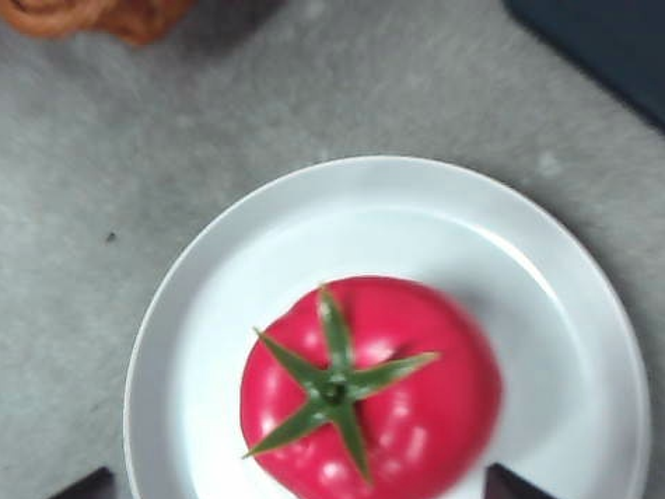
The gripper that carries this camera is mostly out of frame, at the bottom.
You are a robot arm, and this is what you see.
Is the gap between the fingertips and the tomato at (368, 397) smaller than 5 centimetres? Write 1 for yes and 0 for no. 0
